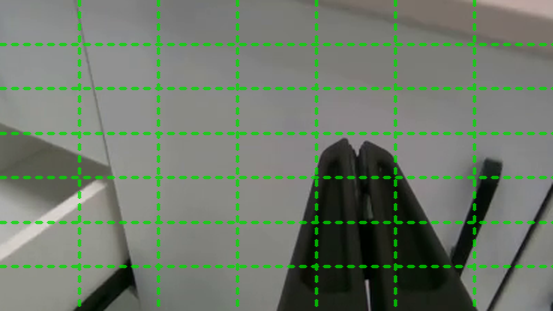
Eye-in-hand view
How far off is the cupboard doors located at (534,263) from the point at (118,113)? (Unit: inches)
Around 15.6in.

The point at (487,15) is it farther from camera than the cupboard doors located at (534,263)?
No.

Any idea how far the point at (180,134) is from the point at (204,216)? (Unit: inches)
Around 3.9in.

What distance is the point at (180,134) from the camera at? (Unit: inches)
Around 16.9in.

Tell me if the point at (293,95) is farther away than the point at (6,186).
No.

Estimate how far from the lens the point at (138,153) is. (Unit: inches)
Around 18.7in.

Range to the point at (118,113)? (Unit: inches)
Around 18.0in.

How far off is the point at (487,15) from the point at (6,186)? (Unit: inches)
Around 28.3in.

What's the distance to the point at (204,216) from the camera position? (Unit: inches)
Around 18.8in.

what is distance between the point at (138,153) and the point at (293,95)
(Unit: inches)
Around 8.1in.

